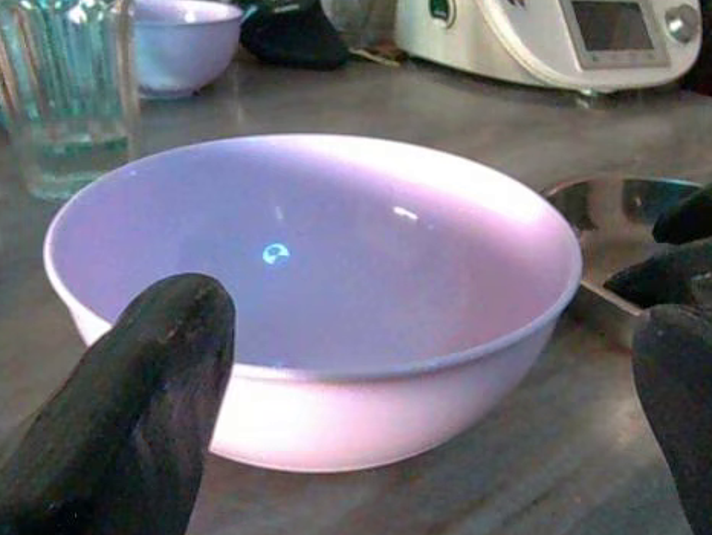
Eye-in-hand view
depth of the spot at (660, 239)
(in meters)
0.267
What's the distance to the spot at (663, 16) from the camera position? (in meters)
0.589
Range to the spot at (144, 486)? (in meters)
0.067
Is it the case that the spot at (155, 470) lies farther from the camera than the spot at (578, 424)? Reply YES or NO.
NO
